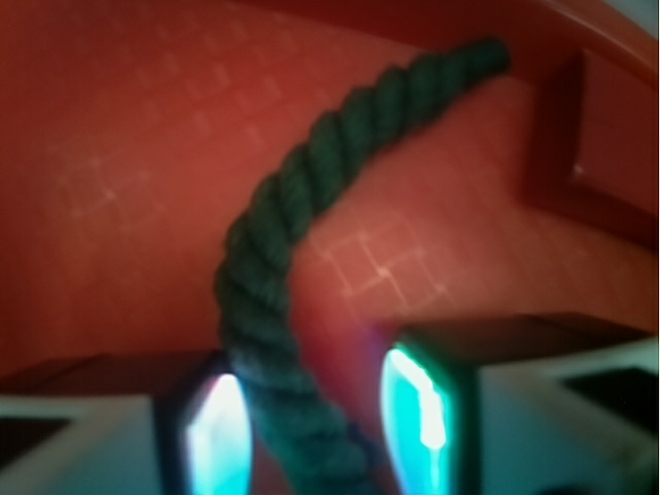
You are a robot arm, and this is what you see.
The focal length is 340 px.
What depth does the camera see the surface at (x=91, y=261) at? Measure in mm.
That's 67 mm.

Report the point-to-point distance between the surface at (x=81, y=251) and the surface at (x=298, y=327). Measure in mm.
~47 mm

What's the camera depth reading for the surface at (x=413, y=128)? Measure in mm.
69 mm, roughly.

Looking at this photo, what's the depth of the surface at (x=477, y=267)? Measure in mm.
It's about 67 mm away.

